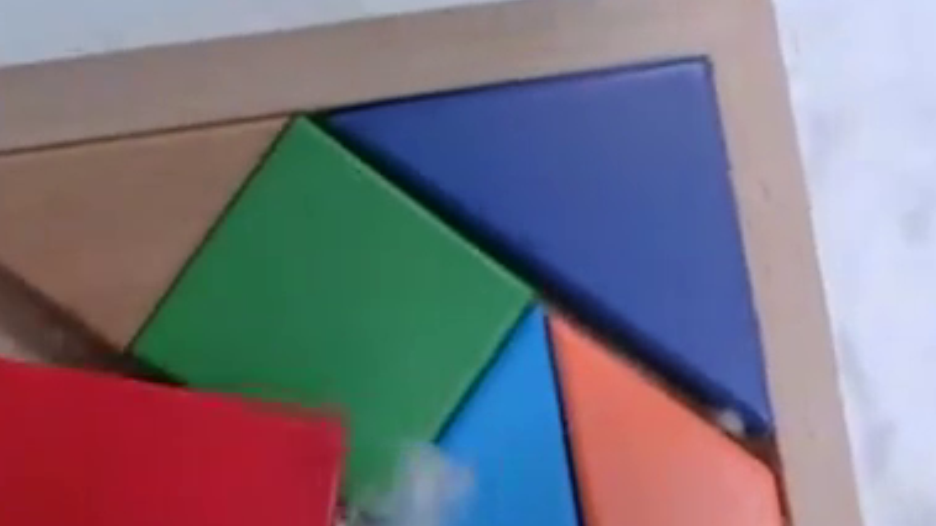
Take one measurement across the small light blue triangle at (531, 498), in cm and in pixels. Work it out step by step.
Actual size ~ 1.4 cm
Endpoints: (452, 511), (574, 491)
Size in pixels = sqrt((574 - 452)**2 + (511 - 491)**2) = 124 px
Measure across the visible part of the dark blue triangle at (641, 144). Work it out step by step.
Actual size ~ 3.0 cm
Endpoints: (537, 285), (705, 59)
Size in pixels = sqrt((705 - 537)**2 + (285 - 59)**2) = 282 px
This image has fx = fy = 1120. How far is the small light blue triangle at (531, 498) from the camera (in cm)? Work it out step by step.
Distance from the camera = focal length * actual size / size in pixels = 1120 * 1.4 / 124 = 12.6 cm
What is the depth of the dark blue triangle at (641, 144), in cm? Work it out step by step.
Distance from the camera = focal length * actual size / size in pixels = 1120 * 3.0 / 282 = 11.9 cm
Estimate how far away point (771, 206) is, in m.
0.126
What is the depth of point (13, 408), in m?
0.116
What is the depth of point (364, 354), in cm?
12.4
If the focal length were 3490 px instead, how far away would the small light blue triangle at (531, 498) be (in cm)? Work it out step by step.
Distance from the camera = focal length * actual size / size in pixels = 3490 * 1.4 / 124 = 39.4 cm
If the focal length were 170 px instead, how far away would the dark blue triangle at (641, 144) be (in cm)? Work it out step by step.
Distance from the camera = focal length * actual size / size in pixels = 170 * 3.0 / 282 = 1.8 cm
